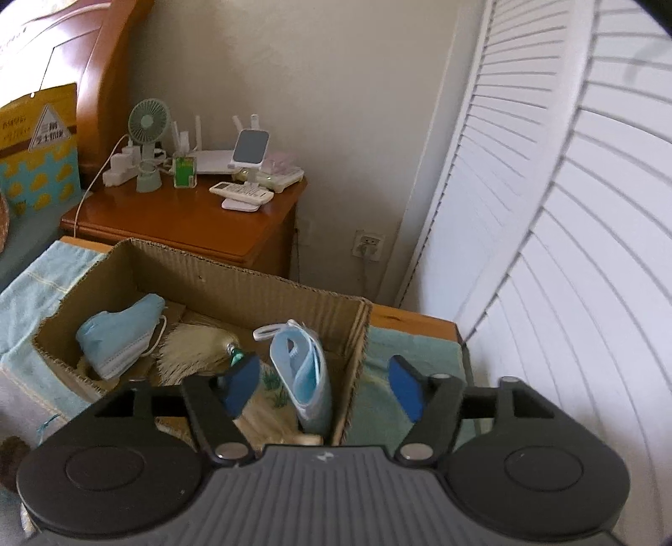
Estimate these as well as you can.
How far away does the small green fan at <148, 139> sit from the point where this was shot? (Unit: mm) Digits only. 549
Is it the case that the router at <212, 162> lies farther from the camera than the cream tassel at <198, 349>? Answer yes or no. yes
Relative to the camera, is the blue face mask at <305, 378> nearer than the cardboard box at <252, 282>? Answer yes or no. yes
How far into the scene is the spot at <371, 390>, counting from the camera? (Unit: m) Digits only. 0.249
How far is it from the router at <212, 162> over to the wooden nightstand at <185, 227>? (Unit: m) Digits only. 0.259
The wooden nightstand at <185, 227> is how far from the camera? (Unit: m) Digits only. 0.508
